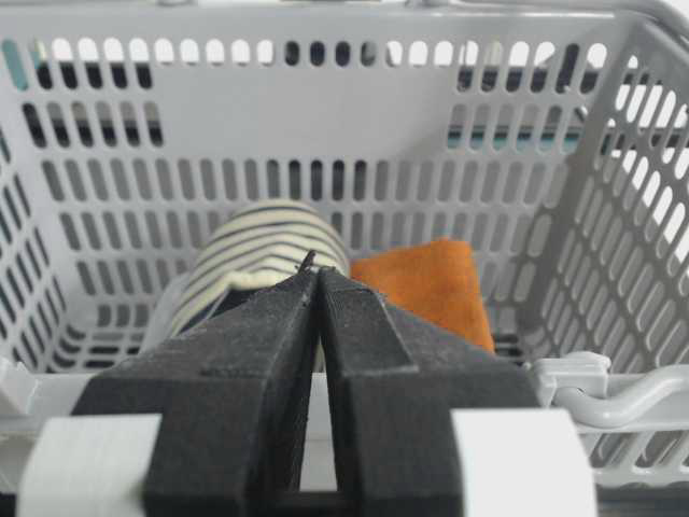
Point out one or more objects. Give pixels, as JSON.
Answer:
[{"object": "striped slipper", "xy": [264, 253]}, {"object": "shopping basket", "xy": [322, 120]}, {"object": "orange cloth", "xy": [431, 291]}]

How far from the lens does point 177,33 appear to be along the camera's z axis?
1.132ft

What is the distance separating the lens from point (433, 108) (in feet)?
1.26

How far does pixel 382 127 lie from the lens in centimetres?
39.1
